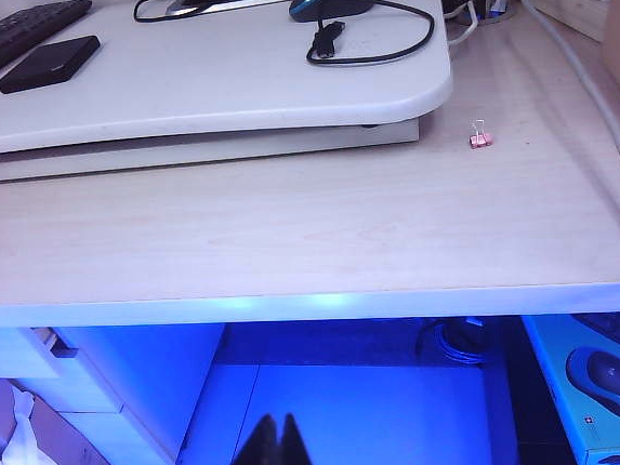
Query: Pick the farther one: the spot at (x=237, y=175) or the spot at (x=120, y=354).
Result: the spot at (x=120, y=354)
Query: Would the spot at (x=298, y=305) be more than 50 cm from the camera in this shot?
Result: no
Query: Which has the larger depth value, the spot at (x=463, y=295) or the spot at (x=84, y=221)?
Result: the spot at (x=84, y=221)
